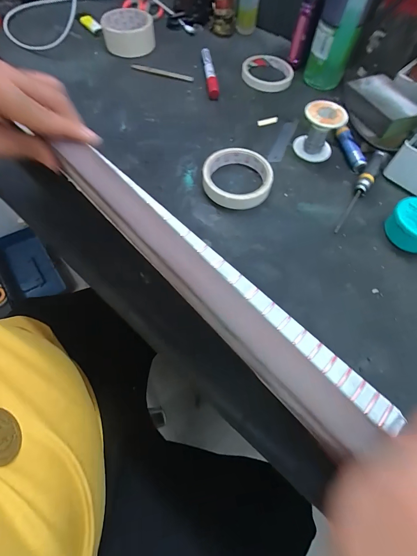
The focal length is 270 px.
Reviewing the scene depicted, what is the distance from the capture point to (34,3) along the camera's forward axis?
568mm

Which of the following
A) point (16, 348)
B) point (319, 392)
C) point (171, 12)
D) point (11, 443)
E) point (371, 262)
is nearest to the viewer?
point (319, 392)

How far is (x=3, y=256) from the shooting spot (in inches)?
42.74

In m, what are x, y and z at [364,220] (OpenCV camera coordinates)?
(0.200, -0.074, 0.348)

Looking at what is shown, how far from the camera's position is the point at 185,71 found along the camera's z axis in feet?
1.54

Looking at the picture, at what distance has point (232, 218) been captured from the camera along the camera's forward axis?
34.0 centimetres

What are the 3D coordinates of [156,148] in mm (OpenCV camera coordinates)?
(-75, -187, 393)

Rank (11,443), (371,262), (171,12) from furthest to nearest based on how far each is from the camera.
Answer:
(171,12)
(371,262)
(11,443)

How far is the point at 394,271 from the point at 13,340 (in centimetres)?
42.7

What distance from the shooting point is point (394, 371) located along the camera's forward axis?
0.867ft

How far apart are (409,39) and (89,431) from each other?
685 millimetres

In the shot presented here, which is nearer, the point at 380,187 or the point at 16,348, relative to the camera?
the point at 16,348

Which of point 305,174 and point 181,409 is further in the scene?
point 181,409

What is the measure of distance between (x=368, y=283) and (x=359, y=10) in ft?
1.30

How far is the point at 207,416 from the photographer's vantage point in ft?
2.83

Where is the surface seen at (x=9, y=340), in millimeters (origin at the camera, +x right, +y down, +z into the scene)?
(-202, 64, 276)

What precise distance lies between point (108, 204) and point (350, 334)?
0.27 metres

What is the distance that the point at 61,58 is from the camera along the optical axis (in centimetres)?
49.7

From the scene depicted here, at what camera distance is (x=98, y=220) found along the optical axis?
39.1cm

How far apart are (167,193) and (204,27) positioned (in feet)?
1.45

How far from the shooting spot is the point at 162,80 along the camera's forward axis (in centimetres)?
47.1

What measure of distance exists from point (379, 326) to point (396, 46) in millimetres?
426
